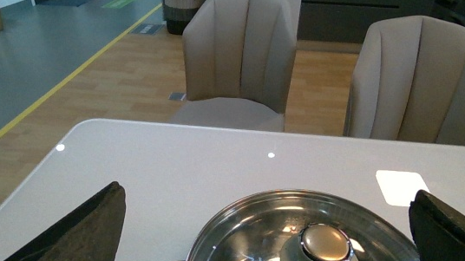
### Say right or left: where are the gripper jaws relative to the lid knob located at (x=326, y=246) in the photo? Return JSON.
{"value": "left"}

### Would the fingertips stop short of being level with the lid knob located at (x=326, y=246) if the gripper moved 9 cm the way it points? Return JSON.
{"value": true}

